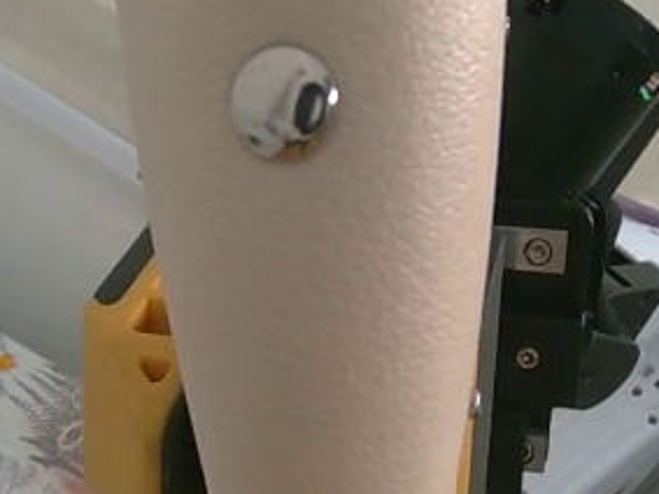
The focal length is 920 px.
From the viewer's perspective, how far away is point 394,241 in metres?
0.055

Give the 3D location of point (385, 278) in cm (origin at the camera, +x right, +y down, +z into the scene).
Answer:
(0.3, 0.2, 5.5)

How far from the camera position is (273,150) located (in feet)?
0.174

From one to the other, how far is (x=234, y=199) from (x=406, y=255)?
0.011 m

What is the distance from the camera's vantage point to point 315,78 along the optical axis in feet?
0.170

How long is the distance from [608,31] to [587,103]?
19 millimetres

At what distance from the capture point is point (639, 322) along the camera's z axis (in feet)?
1.065

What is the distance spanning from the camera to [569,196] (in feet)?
0.852

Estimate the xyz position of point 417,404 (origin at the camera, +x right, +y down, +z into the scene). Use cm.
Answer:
(0.5, 1.0, 5.7)

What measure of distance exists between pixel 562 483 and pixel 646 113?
0.871ft

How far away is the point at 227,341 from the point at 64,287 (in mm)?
808

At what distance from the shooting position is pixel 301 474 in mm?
56

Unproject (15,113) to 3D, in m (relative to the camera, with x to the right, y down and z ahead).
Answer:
(-0.269, -0.114, 0.784)

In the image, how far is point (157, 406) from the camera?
0.130m

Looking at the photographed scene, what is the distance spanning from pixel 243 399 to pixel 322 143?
1.7 cm

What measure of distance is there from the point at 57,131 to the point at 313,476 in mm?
773

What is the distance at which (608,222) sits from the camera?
28.7cm

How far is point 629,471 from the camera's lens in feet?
1.606
